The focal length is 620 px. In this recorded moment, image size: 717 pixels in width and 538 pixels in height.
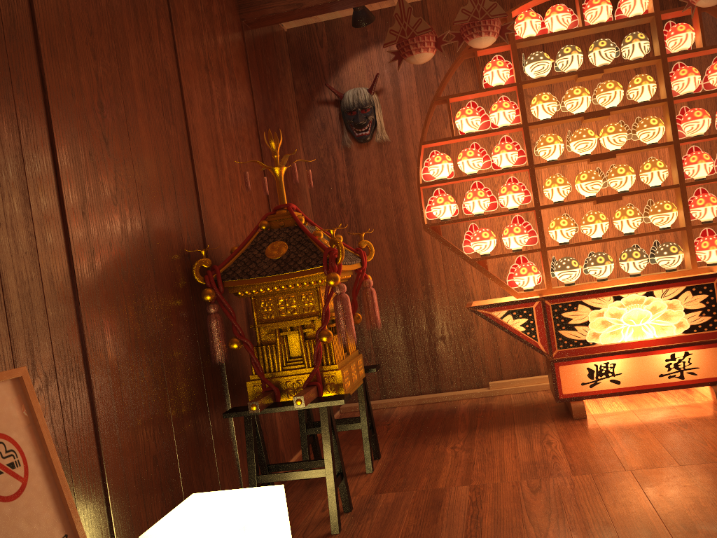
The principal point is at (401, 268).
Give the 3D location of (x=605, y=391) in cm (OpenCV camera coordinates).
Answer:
(102, 61, 311)

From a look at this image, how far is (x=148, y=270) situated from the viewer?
6.74ft

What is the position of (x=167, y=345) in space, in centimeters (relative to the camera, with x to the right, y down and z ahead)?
(-80, 26, 210)

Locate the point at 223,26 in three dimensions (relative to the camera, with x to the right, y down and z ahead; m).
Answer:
(-0.87, -1.18, 3.01)

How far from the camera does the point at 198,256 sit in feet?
7.92

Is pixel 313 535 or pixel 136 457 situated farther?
pixel 313 535

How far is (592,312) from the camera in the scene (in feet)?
10.2

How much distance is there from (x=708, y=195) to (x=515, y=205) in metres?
0.97

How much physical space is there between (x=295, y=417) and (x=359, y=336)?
37.8 inches

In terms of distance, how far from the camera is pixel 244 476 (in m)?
2.51

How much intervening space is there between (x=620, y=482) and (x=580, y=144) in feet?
5.68

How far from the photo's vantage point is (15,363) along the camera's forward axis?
144 cm

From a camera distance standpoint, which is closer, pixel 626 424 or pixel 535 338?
pixel 626 424

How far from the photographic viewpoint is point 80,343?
1.67 meters

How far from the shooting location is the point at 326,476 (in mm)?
2174

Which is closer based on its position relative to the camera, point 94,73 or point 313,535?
point 94,73

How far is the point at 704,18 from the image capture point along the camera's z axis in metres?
3.70

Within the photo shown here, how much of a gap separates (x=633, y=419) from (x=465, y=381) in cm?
124

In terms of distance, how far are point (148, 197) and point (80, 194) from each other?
37cm

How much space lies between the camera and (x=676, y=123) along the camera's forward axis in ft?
10.3

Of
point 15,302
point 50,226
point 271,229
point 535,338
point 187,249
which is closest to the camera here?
point 15,302

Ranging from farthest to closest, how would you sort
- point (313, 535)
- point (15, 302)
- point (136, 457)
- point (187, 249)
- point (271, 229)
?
point (271, 229), point (187, 249), point (313, 535), point (136, 457), point (15, 302)

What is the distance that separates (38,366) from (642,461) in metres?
2.08
